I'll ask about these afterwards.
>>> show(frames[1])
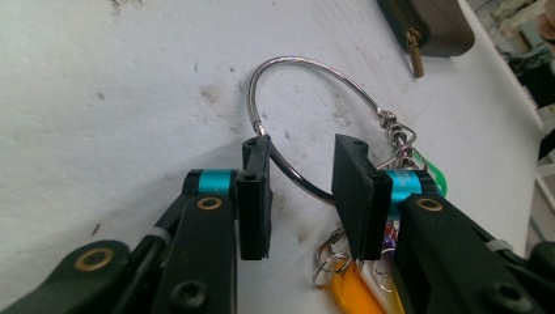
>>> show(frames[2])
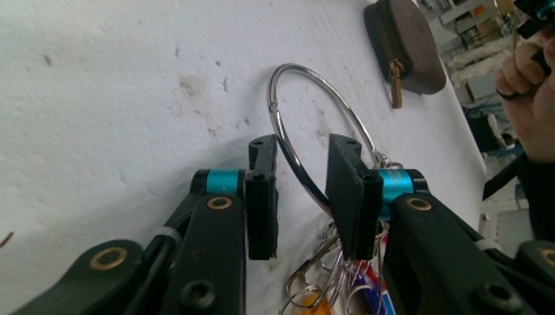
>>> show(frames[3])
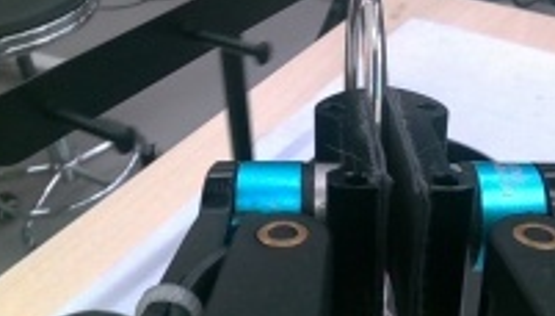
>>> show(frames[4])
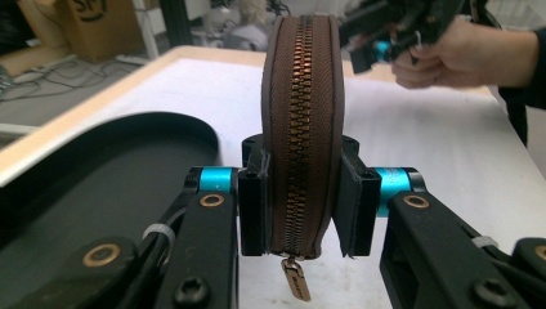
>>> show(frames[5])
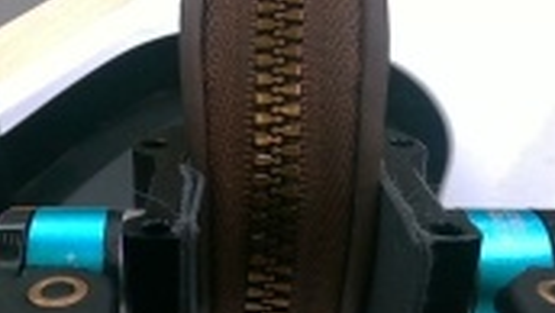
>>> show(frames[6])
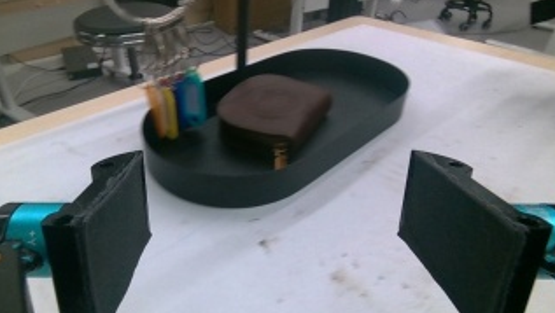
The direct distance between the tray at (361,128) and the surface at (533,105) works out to 234 mm.
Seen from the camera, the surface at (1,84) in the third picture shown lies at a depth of 1838 mm.
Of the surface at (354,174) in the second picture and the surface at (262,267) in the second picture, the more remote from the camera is the surface at (262,267) in the second picture.
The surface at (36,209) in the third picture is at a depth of 1295 mm.
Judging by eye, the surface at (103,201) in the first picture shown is 84 mm from the camera.
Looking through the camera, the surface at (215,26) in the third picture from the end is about 2665 mm away.
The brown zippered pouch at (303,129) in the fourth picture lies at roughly 87 mm from the camera.
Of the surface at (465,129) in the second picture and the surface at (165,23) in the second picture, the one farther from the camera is the surface at (465,129) in the second picture.
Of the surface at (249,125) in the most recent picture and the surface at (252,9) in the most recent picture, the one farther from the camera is the surface at (252,9) in the most recent picture.
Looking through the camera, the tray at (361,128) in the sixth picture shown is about 332 mm away.
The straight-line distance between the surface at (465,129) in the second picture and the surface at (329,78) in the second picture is 352 mm.
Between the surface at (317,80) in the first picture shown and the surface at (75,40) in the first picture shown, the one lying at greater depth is the surface at (317,80) in the first picture shown.
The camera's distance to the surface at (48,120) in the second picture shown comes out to 69 mm.
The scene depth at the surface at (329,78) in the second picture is 172 mm.
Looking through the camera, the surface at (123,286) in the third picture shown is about 384 mm away.
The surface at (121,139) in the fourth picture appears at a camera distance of 305 mm.
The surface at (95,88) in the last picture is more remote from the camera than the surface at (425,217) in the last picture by 1757 mm.
